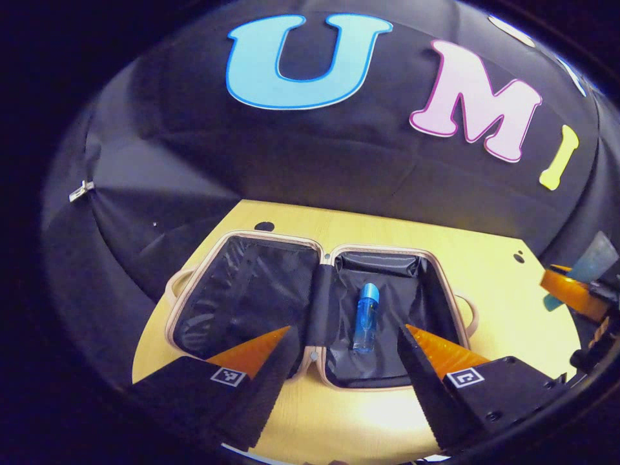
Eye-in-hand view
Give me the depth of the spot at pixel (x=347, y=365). 24.5cm.
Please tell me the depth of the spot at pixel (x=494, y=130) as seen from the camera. 27.1cm.
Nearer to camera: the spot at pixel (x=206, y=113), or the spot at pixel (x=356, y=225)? The spot at pixel (x=206, y=113).
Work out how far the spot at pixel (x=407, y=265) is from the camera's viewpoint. 39.0cm.
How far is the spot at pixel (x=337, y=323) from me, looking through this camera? 30.8cm.
